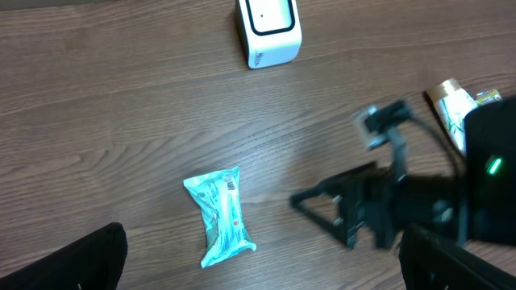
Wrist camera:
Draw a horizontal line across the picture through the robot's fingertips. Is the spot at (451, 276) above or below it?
Below.
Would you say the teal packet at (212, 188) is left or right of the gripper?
Left.
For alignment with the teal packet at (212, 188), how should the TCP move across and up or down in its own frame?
2.7 inches to the left / 5.8 inches down.
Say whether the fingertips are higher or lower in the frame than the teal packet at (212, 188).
Lower.
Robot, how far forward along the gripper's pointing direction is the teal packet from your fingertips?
9.5 inches.
